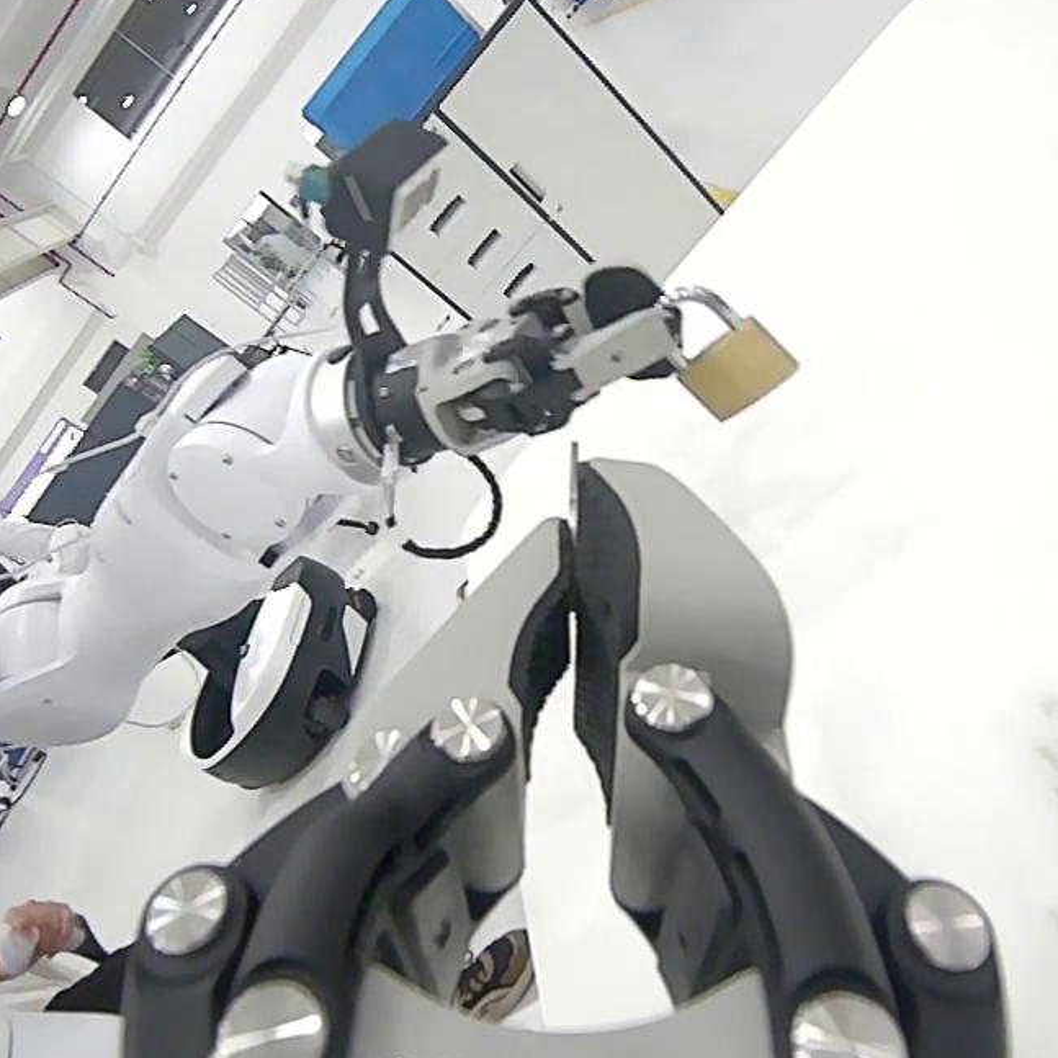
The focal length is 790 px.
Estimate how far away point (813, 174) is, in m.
0.563
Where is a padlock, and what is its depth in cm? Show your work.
Position in the image: (743, 363)
Endpoints: (695, 395), (764, 330)
Size in the image = sqrt((764 - 695)^2 + (395 - 330)^2) = 95 px
Actual size: about 3.9 cm
Depth = focal length * actual size / size in the image = 790 * 3.9 / 95 = 32.4 cm
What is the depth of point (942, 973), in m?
0.065
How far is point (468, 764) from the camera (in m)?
0.082
